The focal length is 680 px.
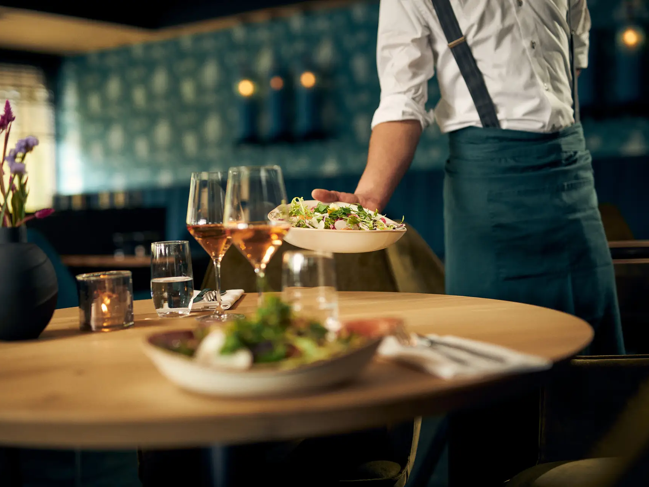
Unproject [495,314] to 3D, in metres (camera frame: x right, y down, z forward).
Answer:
(0.27, 0.11, 1.08)

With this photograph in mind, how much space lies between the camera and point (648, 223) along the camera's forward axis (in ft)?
16.3

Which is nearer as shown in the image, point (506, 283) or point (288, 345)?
point (288, 345)

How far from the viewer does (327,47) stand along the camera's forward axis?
22.9ft

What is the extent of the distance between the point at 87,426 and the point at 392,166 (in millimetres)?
1254

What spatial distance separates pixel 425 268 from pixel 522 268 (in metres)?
0.38

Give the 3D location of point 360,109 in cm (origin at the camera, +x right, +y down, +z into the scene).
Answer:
(36, -134, 682)

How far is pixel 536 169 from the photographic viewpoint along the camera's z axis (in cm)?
168

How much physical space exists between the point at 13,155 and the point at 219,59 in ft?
24.0

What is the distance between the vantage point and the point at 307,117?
6.98 m

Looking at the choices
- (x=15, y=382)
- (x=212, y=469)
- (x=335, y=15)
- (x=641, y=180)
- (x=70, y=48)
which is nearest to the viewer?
(x=15, y=382)

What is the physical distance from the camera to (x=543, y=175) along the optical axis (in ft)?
5.48

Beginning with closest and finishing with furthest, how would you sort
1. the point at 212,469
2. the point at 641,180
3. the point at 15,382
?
the point at 15,382 → the point at 212,469 → the point at 641,180

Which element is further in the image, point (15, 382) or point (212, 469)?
point (212, 469)

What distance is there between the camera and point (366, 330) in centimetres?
75

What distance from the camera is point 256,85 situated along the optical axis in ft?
24.6

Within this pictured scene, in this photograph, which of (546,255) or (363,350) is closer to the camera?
(363,350)

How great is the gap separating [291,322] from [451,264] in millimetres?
1187

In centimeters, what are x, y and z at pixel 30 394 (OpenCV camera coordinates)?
(-30, 15, 69)

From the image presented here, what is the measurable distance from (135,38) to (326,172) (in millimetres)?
3259

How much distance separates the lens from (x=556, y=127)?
1.72 meters

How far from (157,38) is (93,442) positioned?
8516 millimetres

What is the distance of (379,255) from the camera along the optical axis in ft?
6.13
